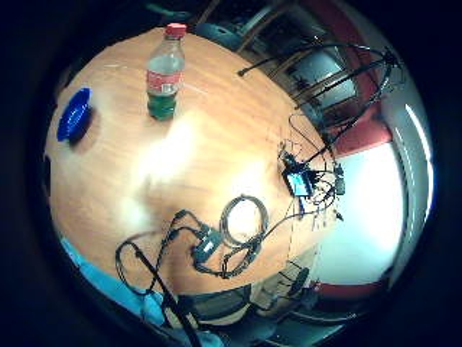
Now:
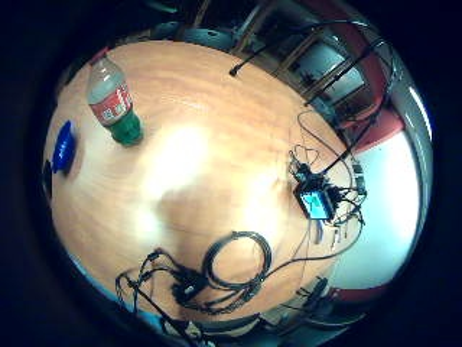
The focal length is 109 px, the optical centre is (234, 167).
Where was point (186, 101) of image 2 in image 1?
[205, 92]
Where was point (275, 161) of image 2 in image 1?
[269, 148]
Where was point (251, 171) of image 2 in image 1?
[253, 153]
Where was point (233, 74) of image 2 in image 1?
[240, 74]
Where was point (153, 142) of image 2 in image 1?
[182, 120]
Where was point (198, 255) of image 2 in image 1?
[215, 213]
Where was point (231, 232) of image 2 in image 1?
[241, 194]
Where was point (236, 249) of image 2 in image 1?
[243, 210]
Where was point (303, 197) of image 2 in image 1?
[289, 177]
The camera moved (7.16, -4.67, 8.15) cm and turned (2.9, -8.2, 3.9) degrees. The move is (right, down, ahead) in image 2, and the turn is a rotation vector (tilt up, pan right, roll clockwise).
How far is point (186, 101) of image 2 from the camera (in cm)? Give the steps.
Same point in image 1: (205, 92)
Lens distortion: too large to triangulate
Depth ~ 27.3 cm
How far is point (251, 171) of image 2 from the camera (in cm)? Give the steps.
Same point in image 1: (253, 153)
Lens distortion: small
With the camera's turn undone = (253, 153) rotated by (-2.9, 8.2, -3.9) degrees = (269, 156)
Disparity in x = 269 - 251 = 18 px
Pixels from centre = 269 - 234 = 35 px
Depth = (focal length * move right - pixels from centre * move ahead) / disparity = (109 * 7.16 - 35 * 8.15) / 18 = (780.44 - 285.25) / 18 = 495.19 / 18 = 27.5 cm
